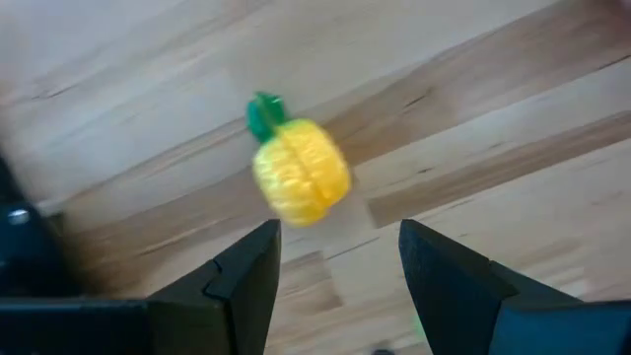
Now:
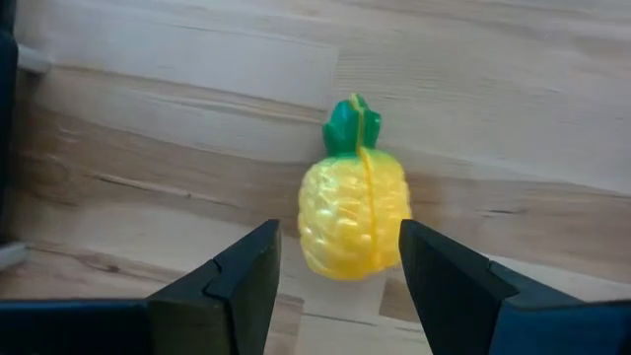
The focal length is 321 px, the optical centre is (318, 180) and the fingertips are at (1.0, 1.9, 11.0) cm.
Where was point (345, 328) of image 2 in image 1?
[360, 252]
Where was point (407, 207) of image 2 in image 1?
[330, 146]
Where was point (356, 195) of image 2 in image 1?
[286, 162]
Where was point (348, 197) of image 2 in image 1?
[282, 166]
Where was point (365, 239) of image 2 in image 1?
[307, 186]
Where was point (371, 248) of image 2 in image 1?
[314, 189]
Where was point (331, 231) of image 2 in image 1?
[285, 194]
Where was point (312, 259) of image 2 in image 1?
[290, 219]
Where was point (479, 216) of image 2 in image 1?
[399, 116]
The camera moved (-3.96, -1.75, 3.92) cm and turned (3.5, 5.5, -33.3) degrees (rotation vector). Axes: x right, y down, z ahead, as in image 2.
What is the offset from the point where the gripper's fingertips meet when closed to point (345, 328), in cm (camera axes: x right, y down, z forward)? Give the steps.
Same point in image 1: (360, 252)
Lens distortion: small
Corrected for the turn = (360, 252) rotated by (-3.5, -5.5, 33.3) degrees = (278, 274)
Shift in x = 278 − 345 = -67 px
Pixels from centre = 278 − 318 = -40 px
Depth = (focal length × move right − pixels from centre × move ahead) ÷ shift = (321 × (-3.96) − (-40) × 3.92) ÷ (-67) = (-1271.16 − (-156.8)) ÷ (-67) = -1114.36 ÷ (-67) = 16.6 cm
Right of the camera = (x − centre x) × depth ÷ focal length = (345 − 318) × 16.6 ÷ 321 = 1.4 cm
Down from the camera = (y − centre y) × depth ÷ focal length = (328 − 180) × 16.6 ÷ 321 = 7.7 cm
Offset = (right, down, depth) − fingertips = (1.4, 7.7, 16.6) − (1.0, 1.9, 11.0) = (0.4, 5.8, 5.6) cm
Between the fingers? no
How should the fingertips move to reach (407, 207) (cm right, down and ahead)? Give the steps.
Same point in image 1: (330, 146)
Lens distortion: small
Corrected for the turn = (330, 146) rotated by (-3.5, -5.5, 33.3) degrees = (312, 168)
Shift in x = 312 − 407 = -95 px
Pixels from centre = 312 − 318 = -6 px
Depth = (focal length × move right − pixels from centre × move ahead) ÷ shift = (321 × (-3.96) − (-6) × 3.92) ÷ (-95) = (-1271.16 − (-23.52)) ÷ (-95) = -1247.64 ÷ (-95) = 13.1 cm
Right of the camera = (x − centre x) × depth ÷ focal length = (407 − 318) × 13.1 ÷ 321 = 3.6 cm
Down from the camera = (y − centre y) × depth ÷ focal length = (207 − 180) × 13.1 ÷ 321 = 1.1 cm
Offset = (right, down, depth) − fingertips = (3.6, 1.1, 13.1) − (1.0, 1.9, 11.0) = (2.6, -0.8, 2.1) cm
Between the fingers? no
